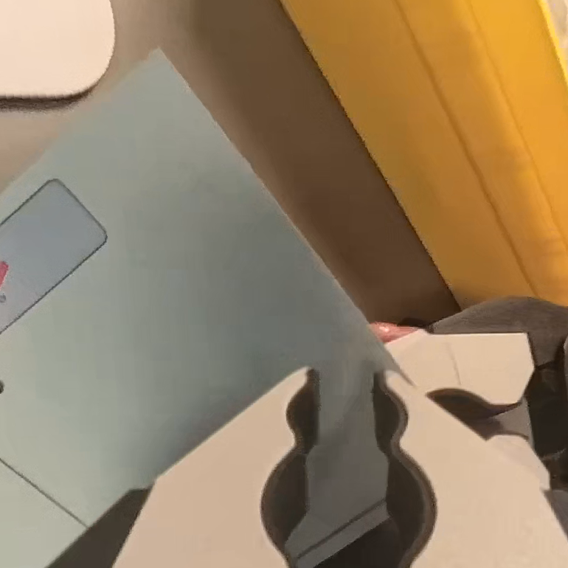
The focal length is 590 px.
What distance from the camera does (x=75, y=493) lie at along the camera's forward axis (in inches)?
6.61

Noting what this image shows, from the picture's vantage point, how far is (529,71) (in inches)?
9.05

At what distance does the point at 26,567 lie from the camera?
15.3cm

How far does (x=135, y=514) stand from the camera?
8.7cm

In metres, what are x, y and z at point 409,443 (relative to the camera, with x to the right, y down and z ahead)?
(0.023, 0.029, 0.100)

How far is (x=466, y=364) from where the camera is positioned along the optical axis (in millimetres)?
183

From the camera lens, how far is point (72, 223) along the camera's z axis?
155 millimetres

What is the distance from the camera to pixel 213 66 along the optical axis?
24.5 cm

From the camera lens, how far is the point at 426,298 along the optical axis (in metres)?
0.316

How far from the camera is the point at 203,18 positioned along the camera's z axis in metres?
0.247
